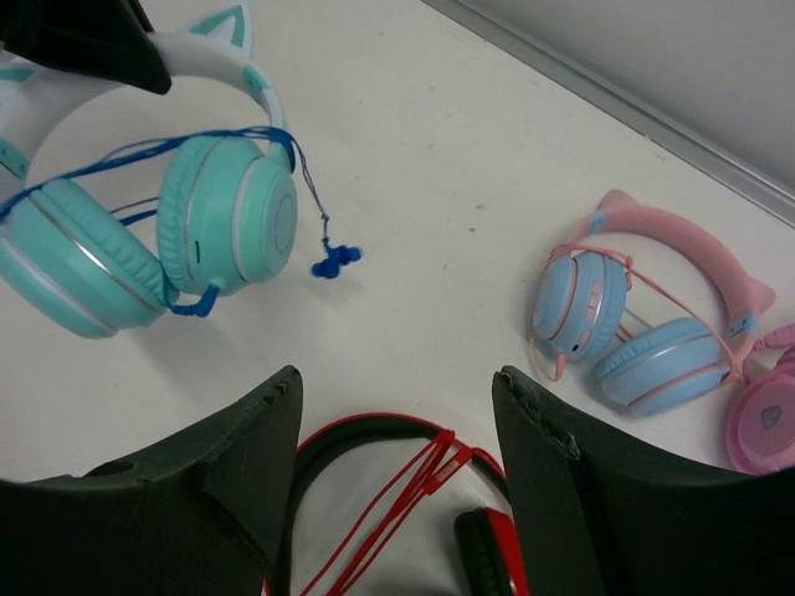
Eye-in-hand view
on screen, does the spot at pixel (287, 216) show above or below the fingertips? above
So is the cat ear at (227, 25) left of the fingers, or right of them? left
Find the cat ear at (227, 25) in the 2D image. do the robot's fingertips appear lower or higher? lower
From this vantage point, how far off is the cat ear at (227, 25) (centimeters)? 30.1 centimeters
